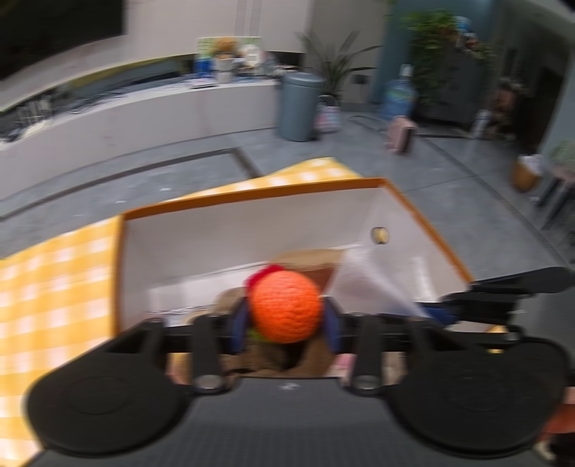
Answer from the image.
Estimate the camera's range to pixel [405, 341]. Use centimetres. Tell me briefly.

Looks like 9 centimeters.

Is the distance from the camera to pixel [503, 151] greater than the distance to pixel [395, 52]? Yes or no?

Yes.

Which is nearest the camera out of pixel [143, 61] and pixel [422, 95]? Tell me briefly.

Pixel [143, 61] is in front.

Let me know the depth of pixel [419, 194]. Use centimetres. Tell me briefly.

Its depth is about 129 centimeters.

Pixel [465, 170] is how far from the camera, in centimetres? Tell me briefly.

It's 170 centimeters away.

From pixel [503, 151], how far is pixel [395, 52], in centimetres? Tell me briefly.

About 200 centimeters, straight-line.

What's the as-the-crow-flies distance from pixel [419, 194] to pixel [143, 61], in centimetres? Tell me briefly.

Roughly 175 centimeters.

